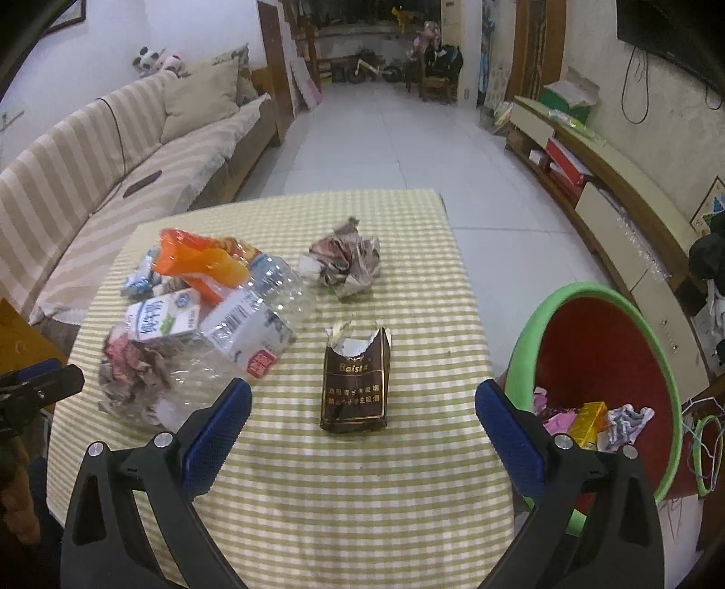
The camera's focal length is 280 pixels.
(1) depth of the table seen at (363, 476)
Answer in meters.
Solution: 0.173
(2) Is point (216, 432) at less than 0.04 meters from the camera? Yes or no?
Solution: No
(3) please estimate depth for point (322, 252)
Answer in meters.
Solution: 0.248
